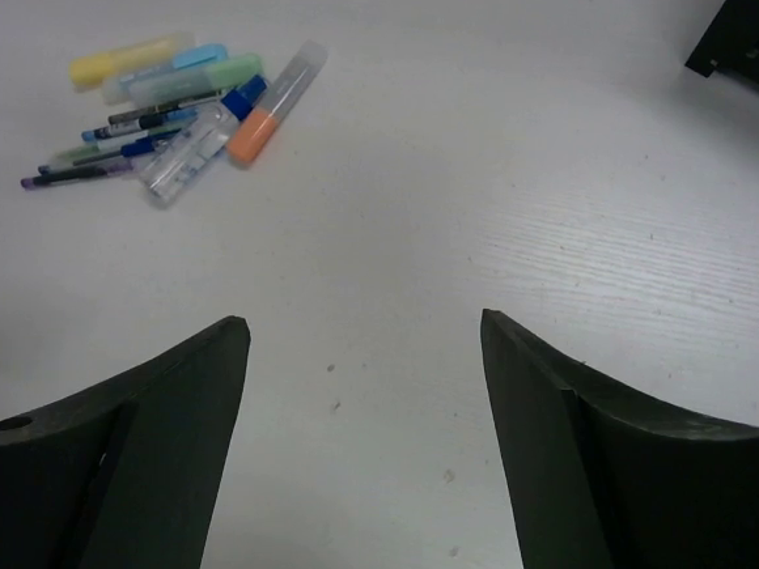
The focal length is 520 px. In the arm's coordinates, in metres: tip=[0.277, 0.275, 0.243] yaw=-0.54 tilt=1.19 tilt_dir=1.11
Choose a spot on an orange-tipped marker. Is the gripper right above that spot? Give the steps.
Orange-tipped marker: at (244, 147)
Going straight down, the gripper lands at: (437, 381)
Gap right in the image ≈ -0.143 m
Gap up in the image ≈ 0.184 m
Image right, in the arm's axes = (cos(yaw), sin(yaw)) = (cos(-0.54), sin(-0.54)) = (0.858, -0.514)
Image up, in the arm's axes = (-sin(yaw), cos(yaw)) = (0.514, 0.858)
Move = gap right · image right + gap up · image up = -0.143 · (0.858, -0.514) + 0.184 · (0.514, 0.858) = (-0.028, 0.231) m
New position = tip + move = (0.277, 0.275) + (-0.028, 0.231) = (0.249, 0.506) m
Distance to move = √((-0.028)² + 0.231²) = 0.233 m
Lined up (within 0.02 m)? 0.233 ≥ 0.02, so no
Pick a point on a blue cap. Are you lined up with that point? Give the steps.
Blue cap: at (241, 98)
Going straight down, the gripper lands at: (437, 381)
Gap right in the image ≈ -0.143 m
Gap up in the image ≈ 0.222 m
Image right, in the arm's axes = (cos(yaw), sin(yaw)) = (cos(-0.54), sin(-0.54)) = (0.858, -0.514)
Image up, in the arm's axes = (-sin(yaw), cos(yaw)) = (0.514, 0.858)
Move = gap right · image right + gap up · image up = -0.143 · (0.858, -0.514) + 0.222 · (0.514, 0.858) = (-0.009, 0.264) m
New position = tip + move = (0.277, 0.275) + (-0.009, 0.264) = (0.268, 0.539) m
Distance to move = √((-0.009)² + 0.264²) = 0.264 m
Lined up (within 0.02 m)? 0.264 ≥ 0.02, so no
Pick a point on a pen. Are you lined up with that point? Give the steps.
Pen: at (84, 173)
Going straight down, the gripper lands at: (437, 381)
Gap right in the image ≈ -0.296 m
Gap up in the image ≈ 0.182 m
Image right, in the arm's axes = (cos(yaw), sin(yaw)) = (cos(-0.54), sin(-0.54)) = (0.858, -0.514)
Image up, in the arm's axes = (-sin(yaw), cos(yaw)) = (0.514, 0.858)
Move = gap right · image right + gap up · image up = -0.296 · (0.858, -0.514) + 0.182 · (0.514, 0.858) = (-0.160, 0.308) m
New position = tip + move = (0.277, 0.275) + (-0.160, 0.308) = (0.117, 0.583) m
Distance to move = √((-0.160)² + 0.308²) = 0.347 m
Lined up (within 0.02 m)? 0.347 ≥ 0.02, so no
